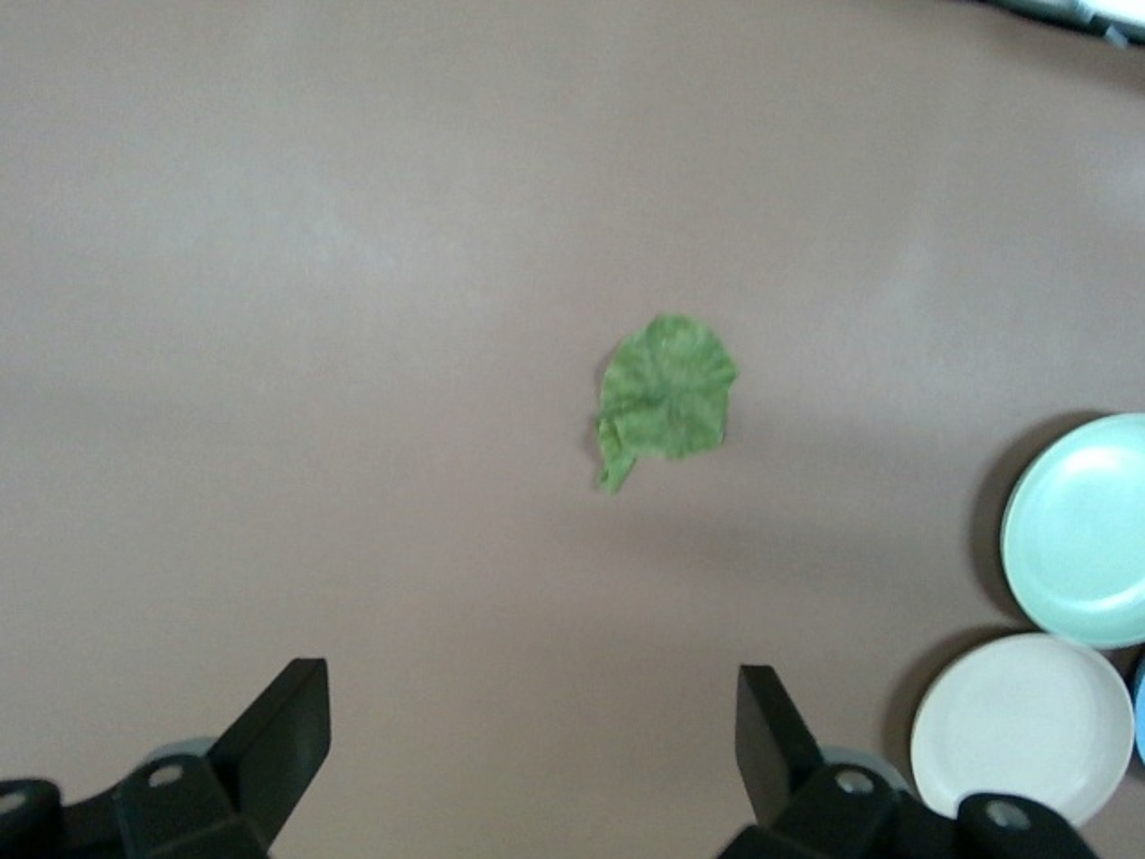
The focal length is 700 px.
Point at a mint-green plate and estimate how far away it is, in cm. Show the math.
Position in the image: (1076, 510)
Edges: (1073, 430), (1073, 639)
Apparent span = 639 - 430 = 209 px
Physical span: about 18.1 cm
Distance from the camera = focal length * physical span / apparent span = 700 * 18.1 / 209 = 60.6 cm
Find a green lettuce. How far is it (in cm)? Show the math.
Position in the image: (670, 376)
Edges: (601, 394), (726, 421)
Apparent span = sqrt((726 - 601)^2 + (421 - 394)^2) = 128 px
Physical span: about 10.3 cm
Distance from the camera = focal length * physical span / apparent span = 700 * 10.3 / 128 = 56.3 cm
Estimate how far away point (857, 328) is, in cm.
56.3
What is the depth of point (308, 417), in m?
0.55
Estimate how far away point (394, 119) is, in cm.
52.2
